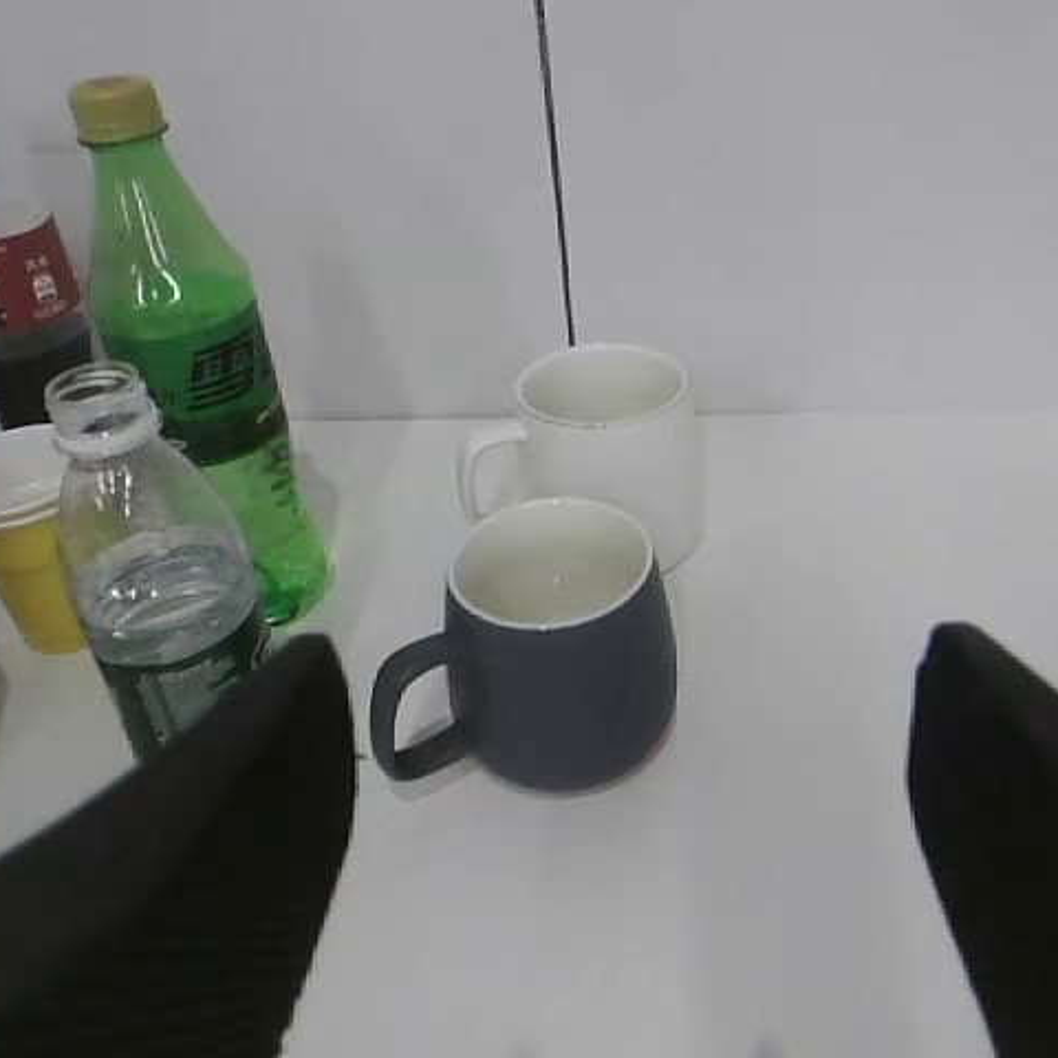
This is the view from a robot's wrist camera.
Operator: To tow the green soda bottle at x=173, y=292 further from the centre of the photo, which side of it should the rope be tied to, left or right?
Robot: left
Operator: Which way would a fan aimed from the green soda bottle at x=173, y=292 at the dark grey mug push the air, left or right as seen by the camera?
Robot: right
